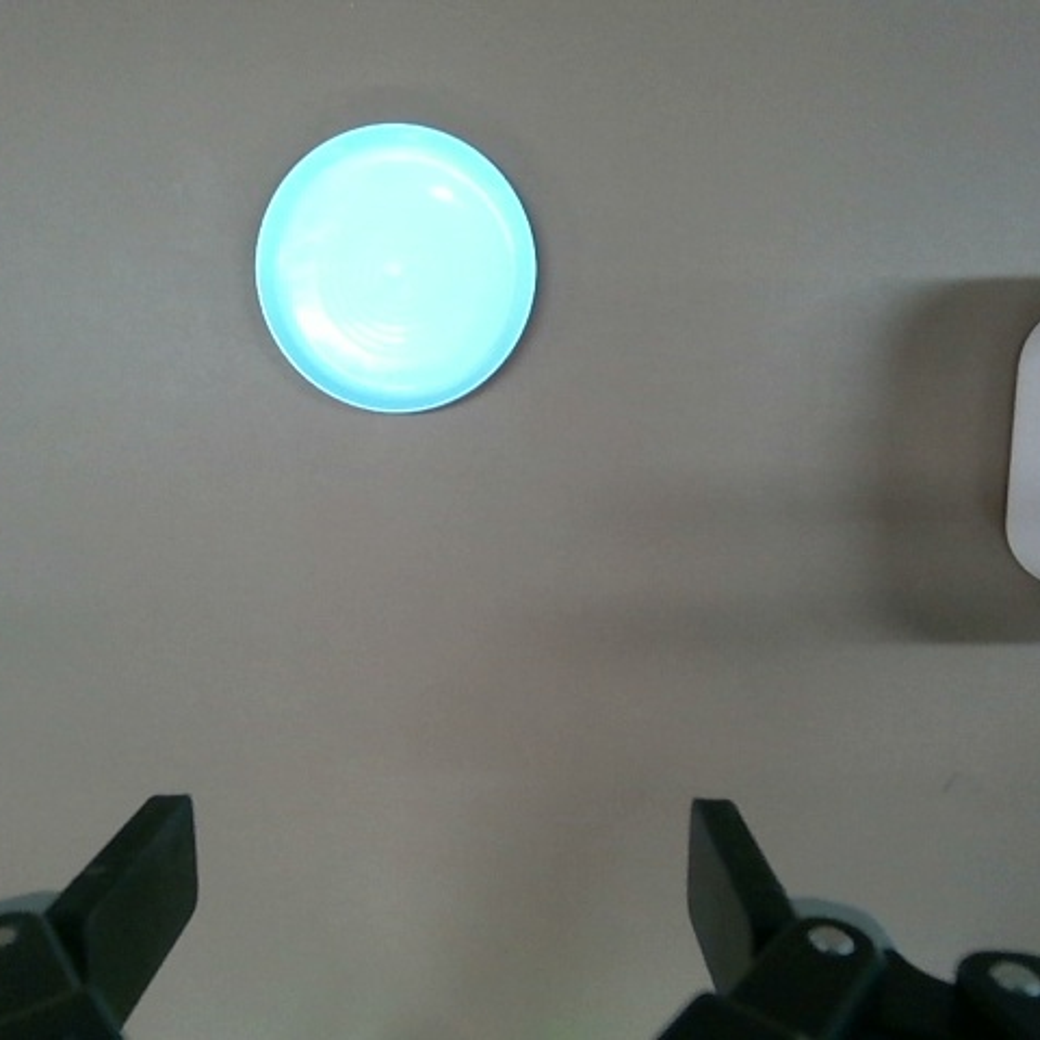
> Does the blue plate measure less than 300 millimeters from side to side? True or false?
true
